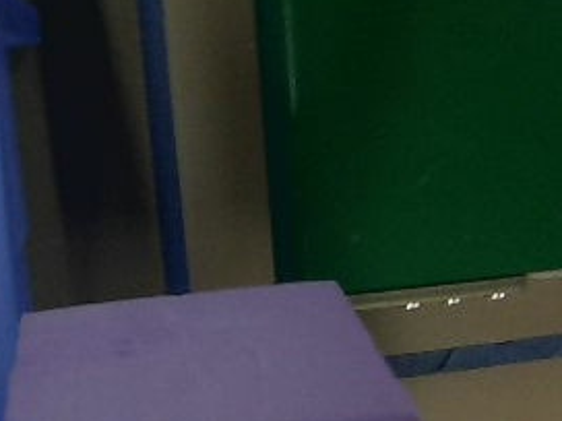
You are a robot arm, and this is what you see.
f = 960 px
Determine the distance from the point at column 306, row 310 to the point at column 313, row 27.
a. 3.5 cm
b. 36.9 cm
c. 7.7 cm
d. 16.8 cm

d.

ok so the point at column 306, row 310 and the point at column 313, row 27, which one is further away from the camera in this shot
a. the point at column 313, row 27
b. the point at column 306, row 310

a.

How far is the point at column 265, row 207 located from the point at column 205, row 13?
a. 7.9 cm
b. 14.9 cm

a.

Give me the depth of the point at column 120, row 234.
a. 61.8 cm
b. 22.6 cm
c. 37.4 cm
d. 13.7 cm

c.

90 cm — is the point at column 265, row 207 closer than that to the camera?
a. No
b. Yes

b.

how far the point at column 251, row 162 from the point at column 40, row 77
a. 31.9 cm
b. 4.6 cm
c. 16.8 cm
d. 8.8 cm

d.

